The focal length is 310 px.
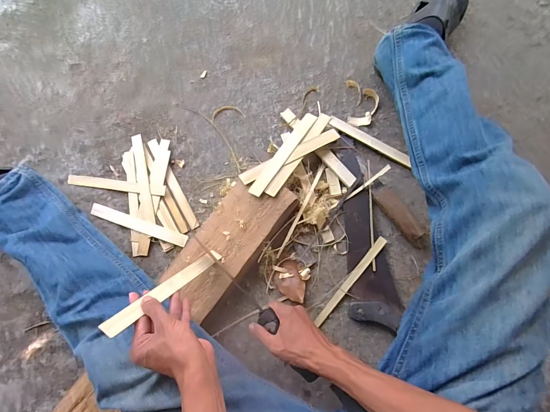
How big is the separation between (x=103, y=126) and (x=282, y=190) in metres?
0.444

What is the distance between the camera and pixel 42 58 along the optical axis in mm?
747

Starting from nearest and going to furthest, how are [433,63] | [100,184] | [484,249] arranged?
[484,249] → [433,63] → [100,184]

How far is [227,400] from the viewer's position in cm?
40.7

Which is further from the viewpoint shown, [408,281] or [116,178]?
[116,178]

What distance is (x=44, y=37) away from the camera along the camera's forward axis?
76.0 cm

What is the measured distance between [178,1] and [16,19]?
15.97 inches

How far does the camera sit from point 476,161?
1.506 feet

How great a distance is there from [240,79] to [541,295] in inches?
26.12

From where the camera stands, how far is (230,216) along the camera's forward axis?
596mm

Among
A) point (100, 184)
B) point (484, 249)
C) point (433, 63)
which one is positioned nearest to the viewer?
point (484, 249)

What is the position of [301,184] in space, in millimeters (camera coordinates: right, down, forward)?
(55, -44, 644)

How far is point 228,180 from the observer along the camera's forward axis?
26.14 inches

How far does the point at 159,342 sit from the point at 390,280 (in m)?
0.428

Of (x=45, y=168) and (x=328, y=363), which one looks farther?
(x=45, y=168)

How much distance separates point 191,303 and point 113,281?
0.456 ft

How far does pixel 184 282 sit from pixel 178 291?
0.080 ft

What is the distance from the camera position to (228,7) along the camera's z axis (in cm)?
76.6

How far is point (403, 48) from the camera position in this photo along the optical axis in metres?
0.614

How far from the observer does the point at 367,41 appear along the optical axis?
2.365ft

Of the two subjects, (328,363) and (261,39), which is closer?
(328,363)

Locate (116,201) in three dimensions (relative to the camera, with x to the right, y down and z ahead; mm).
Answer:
(-342, -9, 673)

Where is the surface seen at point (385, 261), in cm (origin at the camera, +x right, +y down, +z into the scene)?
(21.6, 10.9, 61.3)
